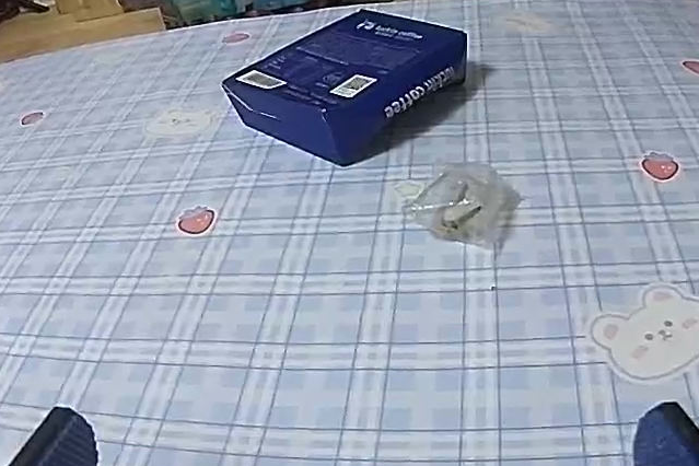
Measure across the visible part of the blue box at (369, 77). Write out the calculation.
True span ≈ 16.5 cm
Endpoints: (265, 133), (459, 30)
Apparent span = √((459 - 265)² + (133 - 30)²) = 220 px
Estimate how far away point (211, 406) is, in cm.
30.6
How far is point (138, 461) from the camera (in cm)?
28.4
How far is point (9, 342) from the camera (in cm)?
35.7
